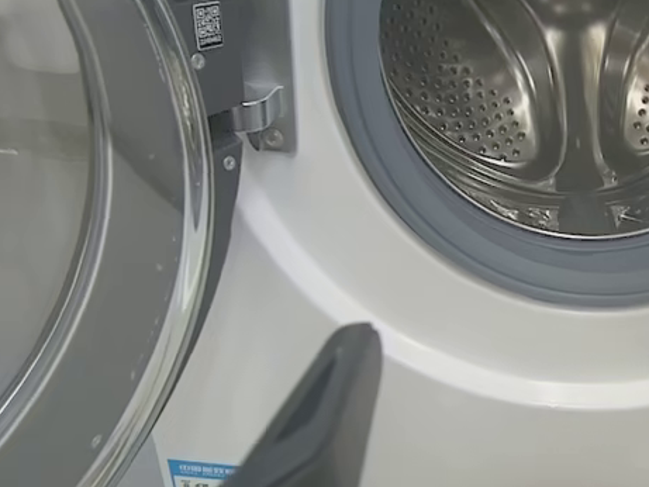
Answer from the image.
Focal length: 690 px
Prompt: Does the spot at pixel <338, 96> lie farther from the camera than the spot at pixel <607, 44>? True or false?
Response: false

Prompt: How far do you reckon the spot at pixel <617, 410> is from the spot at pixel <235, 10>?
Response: 34.5cm

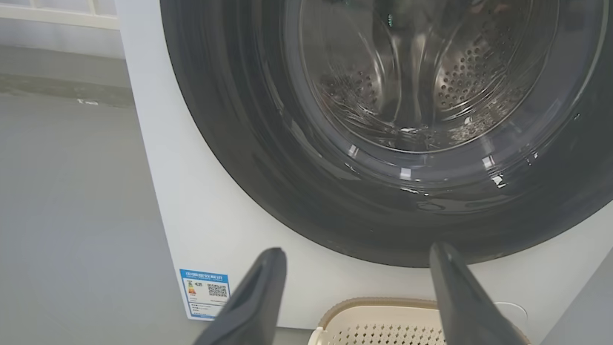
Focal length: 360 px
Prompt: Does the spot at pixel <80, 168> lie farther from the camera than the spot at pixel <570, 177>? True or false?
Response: true

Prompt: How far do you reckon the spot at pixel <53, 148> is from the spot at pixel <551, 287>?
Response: 111.7cm

